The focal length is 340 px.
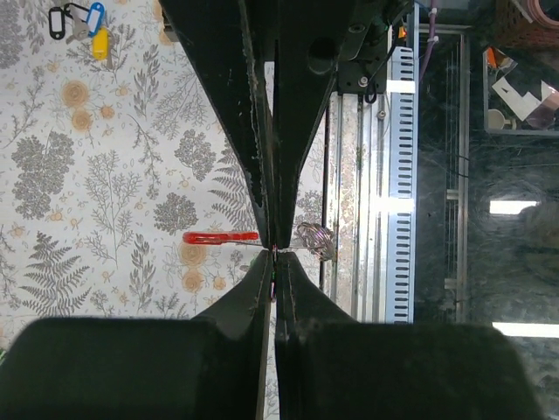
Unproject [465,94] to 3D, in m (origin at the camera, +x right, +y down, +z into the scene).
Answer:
(0.273, -0.178, 0.497)

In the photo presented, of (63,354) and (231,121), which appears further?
(231,121)

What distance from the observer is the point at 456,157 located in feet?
1.610

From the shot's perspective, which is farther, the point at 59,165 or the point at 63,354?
the point at 59,165

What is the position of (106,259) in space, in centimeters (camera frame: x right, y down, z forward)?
(-24.7, 6.3, 47.8)

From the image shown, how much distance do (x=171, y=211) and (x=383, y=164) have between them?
0.310 m

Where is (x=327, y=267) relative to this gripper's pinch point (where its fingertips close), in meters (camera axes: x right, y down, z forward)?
(0.068, 0.056, 0.332)

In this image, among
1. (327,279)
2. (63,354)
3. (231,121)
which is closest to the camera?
(63,354)

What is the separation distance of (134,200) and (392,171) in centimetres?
37.3

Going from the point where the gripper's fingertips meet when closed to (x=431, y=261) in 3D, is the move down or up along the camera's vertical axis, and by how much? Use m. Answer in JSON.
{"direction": "down", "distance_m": 0.048}

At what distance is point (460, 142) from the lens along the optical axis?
19.39 inches

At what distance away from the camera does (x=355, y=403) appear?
1.13 inches

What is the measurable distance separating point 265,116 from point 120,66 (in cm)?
49.3

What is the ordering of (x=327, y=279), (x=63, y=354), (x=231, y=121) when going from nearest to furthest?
(x=63, y=354)
(x=231, y=121)
(x=327, y=279)

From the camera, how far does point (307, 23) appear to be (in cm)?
7.9

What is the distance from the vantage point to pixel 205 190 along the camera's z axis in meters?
0.485

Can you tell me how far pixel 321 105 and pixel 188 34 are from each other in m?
0.040

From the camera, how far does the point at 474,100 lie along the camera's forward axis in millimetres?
497

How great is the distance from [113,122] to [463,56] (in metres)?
0.525

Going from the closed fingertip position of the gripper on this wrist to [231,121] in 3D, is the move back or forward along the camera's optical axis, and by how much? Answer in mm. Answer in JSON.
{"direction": "back", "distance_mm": 48}

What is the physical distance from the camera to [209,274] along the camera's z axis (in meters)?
0.479

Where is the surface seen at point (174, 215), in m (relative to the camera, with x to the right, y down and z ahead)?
(-0.152, 0.002, 0.483)

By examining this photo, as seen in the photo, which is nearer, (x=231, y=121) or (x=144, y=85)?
(x=231, y=121)

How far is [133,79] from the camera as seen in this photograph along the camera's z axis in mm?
492

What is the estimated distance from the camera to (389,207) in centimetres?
48.6

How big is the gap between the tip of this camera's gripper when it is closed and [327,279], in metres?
0.346

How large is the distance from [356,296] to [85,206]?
1.336ft
